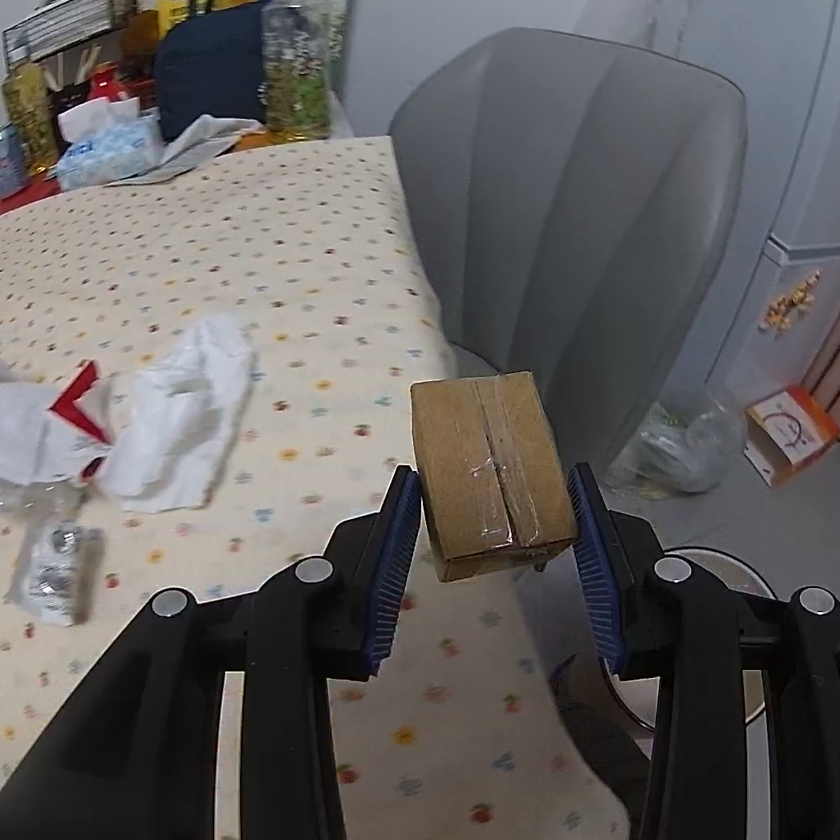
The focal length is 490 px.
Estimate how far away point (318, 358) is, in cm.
26.4
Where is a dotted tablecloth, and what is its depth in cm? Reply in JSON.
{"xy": [234, 258], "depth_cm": 33.5}
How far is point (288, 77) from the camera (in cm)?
49.0
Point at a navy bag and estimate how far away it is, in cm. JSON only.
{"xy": [210, 66], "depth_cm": 50.0}
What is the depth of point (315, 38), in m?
0.474
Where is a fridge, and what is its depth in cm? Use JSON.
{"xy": [836, 82], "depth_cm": 59.2}
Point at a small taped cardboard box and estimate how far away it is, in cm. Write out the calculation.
Location: (487, 463)
Edge pixels: (422, 485), (559, 457)
Size in pixels = sqrt((559 - 422)^2 + (485 - 457)^2) = 140 px
Actual size: about 3.2 cm
Distance from the camera = focal length * actual size / size in pixels = 490 * 3.2 / 140 = 11.2 cm
